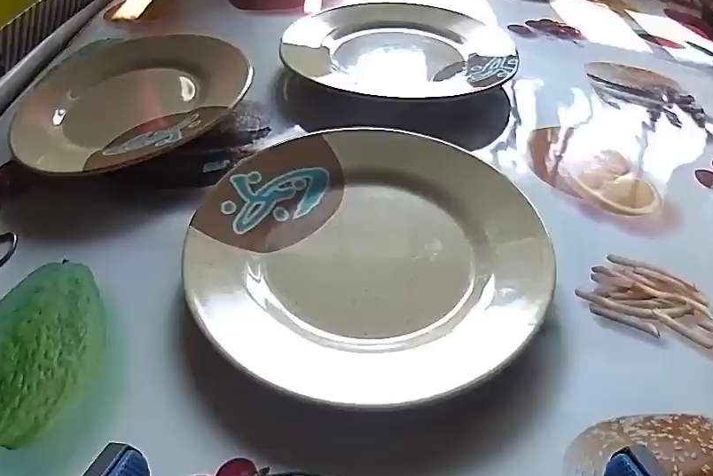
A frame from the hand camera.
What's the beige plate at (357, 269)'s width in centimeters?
It's about 14.3 centimeters across.

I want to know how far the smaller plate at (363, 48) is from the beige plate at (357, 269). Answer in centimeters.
The distance is about 18.9 centimeters.

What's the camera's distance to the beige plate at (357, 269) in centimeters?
Around 21.4 centimeters.

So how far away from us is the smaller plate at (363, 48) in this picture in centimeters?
Approximately 33.0 centimeters.

